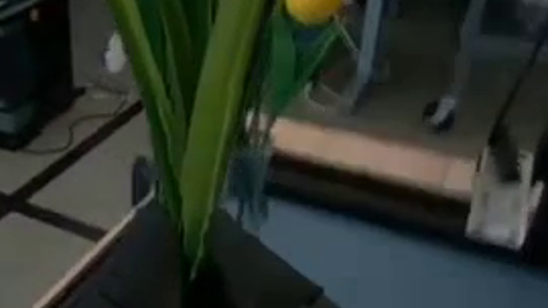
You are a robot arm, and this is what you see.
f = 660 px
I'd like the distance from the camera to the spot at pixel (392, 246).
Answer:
around 70.2 cm
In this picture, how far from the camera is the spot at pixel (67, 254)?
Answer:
around 197.1 cm
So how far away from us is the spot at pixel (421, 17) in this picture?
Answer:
around 414.7 cm
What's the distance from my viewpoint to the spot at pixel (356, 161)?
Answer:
around 82.1 cm
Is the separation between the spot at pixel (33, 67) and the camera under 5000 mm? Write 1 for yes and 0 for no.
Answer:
1
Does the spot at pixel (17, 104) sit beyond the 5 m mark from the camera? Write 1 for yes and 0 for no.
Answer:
0
